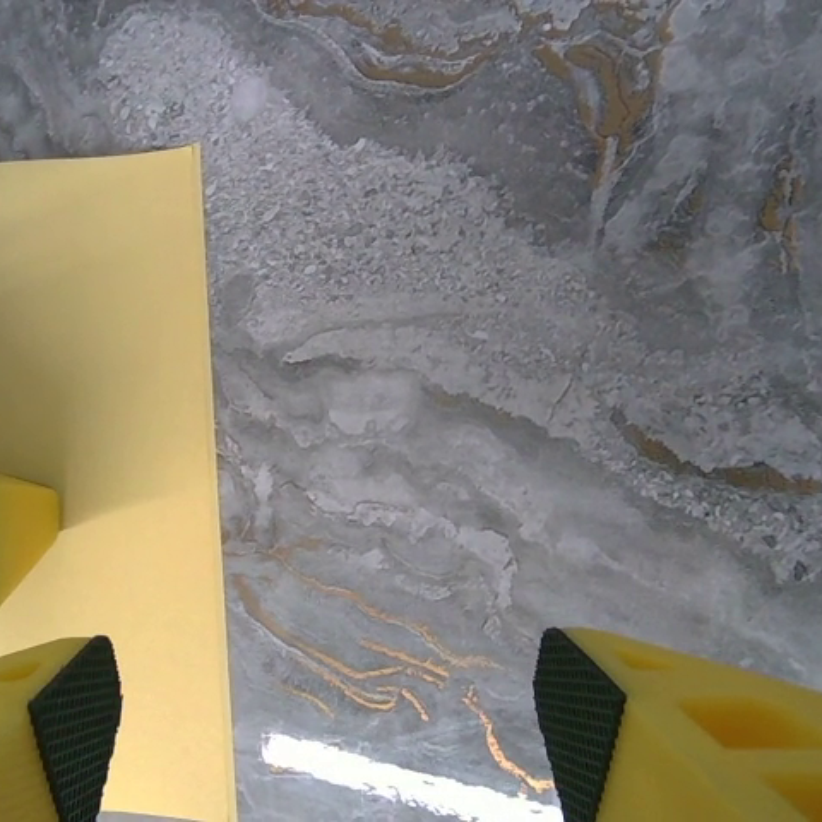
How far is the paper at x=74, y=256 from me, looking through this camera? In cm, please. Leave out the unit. 21.2
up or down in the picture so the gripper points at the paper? up
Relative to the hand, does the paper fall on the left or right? left
